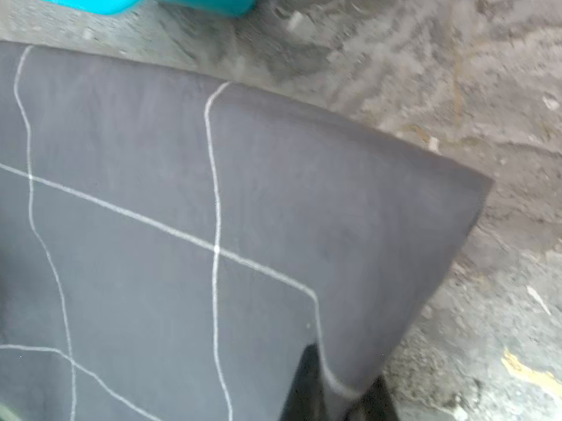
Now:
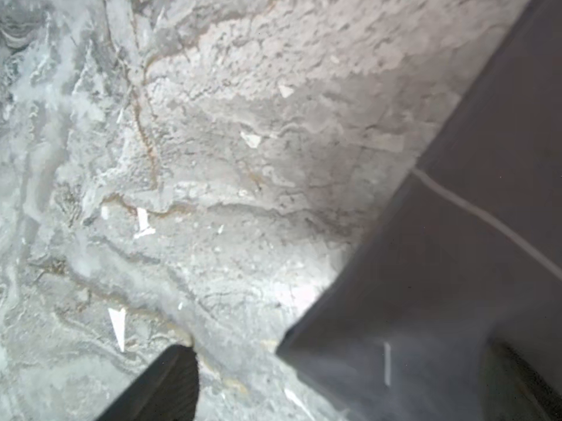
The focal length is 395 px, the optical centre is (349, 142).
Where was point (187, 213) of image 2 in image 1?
[476, 145]
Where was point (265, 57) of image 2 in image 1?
out of view
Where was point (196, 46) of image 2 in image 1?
[522, 39]
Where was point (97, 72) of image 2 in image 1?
[429, 42]
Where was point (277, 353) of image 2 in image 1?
[527, 258]
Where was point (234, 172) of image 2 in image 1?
[529, 122]
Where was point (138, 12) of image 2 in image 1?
[480, 12]
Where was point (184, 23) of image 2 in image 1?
[517, 24]
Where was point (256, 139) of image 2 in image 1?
[555, 103]
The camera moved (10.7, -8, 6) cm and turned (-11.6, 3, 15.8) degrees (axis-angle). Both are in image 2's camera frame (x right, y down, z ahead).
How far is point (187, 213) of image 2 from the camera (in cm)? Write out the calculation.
In image 1: (476, 145)
Lens distortion: small
Without the rotation = (476, 145) rotated by (11.6, -3, -15.8) degrees = (442, 33)
Disparity in x = 442 − 187 = 255 px
Pixels from centre = 442 − 349 = 93 px
Depth = (focal length × move right − pixels from centre × move ahead) / disparity = (395 × 10.7 − 93 × 6) / 255 = (4226.5 − 558) / 255 = 3668.5 / 255 = 14.4 cm
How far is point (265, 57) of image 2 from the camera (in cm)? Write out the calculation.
In image 1: out of view, so can't triangulate
Depth ≈ 12.1 cm
